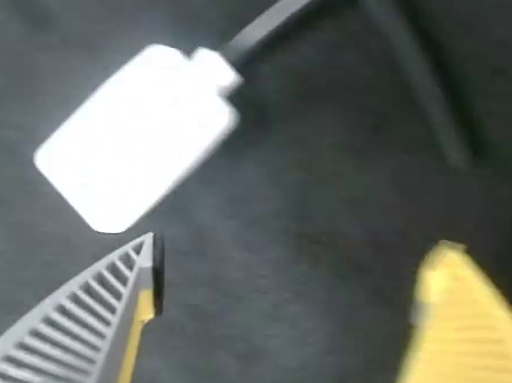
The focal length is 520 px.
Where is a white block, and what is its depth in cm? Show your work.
Position in the image: (135, 136)
Endpoints: (67, 202), (221, 57)
Apparent size = √((221 - 67)² + (202 - 57)²) = 212 px
Physical size ≈ 5.8 cm
Distance from the camera = focal length · physical size / apparent size = 520 · 5.8 / 212 = 14.2 cm
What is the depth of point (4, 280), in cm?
17.1
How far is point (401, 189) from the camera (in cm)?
14.9
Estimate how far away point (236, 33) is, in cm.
14.8
